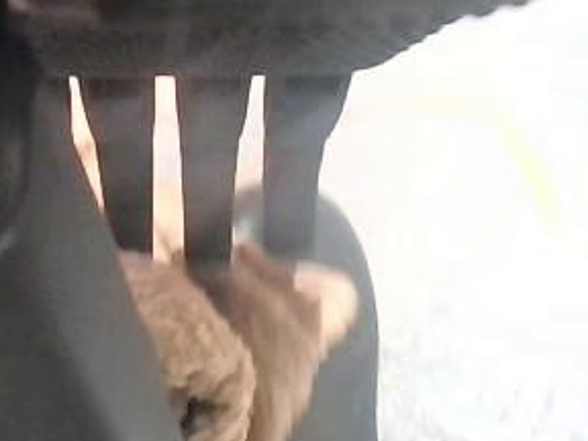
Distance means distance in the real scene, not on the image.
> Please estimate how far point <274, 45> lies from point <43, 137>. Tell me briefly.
0.027 meters or so.
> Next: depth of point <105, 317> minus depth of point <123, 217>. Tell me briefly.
Close to -0.045 meters.
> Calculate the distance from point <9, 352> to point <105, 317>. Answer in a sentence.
The distance is about 0.013 meters.
